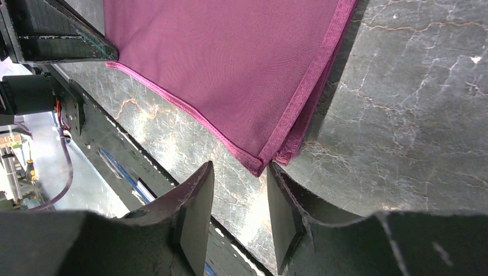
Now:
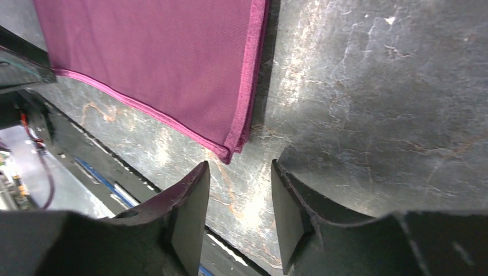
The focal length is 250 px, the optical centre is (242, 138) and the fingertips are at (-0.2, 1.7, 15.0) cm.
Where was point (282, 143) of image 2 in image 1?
[335, 162]
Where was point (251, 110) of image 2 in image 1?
[306, 126]
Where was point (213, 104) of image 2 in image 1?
[257, 116]
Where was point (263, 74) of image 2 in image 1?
[328, 94]
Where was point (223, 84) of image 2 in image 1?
[276, 97]
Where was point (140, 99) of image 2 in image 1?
[187, 101]
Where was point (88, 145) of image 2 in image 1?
[119, 139]
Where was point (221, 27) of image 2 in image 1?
[289, 46]
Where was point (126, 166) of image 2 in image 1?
[155, 165]
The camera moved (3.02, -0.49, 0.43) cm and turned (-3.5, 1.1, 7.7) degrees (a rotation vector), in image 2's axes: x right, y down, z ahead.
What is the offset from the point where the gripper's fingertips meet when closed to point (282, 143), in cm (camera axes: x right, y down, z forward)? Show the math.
In image 1: (335, 162)
Lens distortion: small
With the camera's turn undone = (335, 162) rotated by (3.5, -1.1, -7.7) degrees = (331, 134)
Disparity in x = 331 - 282 = 49 px
Pixels from centre = 331 - 242 = 89 px
Depth = (focal length × move right - pixels from centre × move ahead) / disparity = (250 × 3.02 - 89 × 0.43) / 49 = (755 - 38.27) / 49 = 716.73 / 49 = 14.6 cm
Right of the camera = (x - centre x) × depth / focal length = (282 - 242) × 14.6 / 250 = 2.3 cm
Down from the camera = (y - centre y) × depth / focal length = (143 - 138) × 14.6 / 250 = 0.3 cm
Offset = (right, down, depth) - fingertips = (2.3, 0.3, 14.6) - (-0.2, 1.7, 15.0) = (2.5, -1.4, -0.4) cm
Between the fingers? maybe
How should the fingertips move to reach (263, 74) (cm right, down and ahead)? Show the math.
In image 1: (328, 94)
Lens distortion: small
With the camera's turn undone = (328, 94) rotated by (3.5, -1.1, -7.7) degrees = (316, 67)
Disparity in x = 316 - 263 = 53 px
Pixels from centre = 316 - 242 = 74 px
Depth = (focal length × move right - pixels from centre × move ahead) / disparity = (250 × 3.02 - 74 × 0.43) / 53 = (755 - 31.82) / 53 = 723.18 / 53 = 13.6 cm
Right of the camera = (x - centre x) × depth / focal length = (263 - 242) × 13.6 / 250 = 1.1 cm
Down from the camera = (y - centre y) × depth / focal length = (74 - 138) × 13.6 / 250 = -3.5 cm
Offset = (right, down, depth) - fingertips = (1.1, -3.5, 13.6) - (-0.2, 1.7, 15.0) = (1.3, -5.2, -1.4) cm
Between the fingers? no
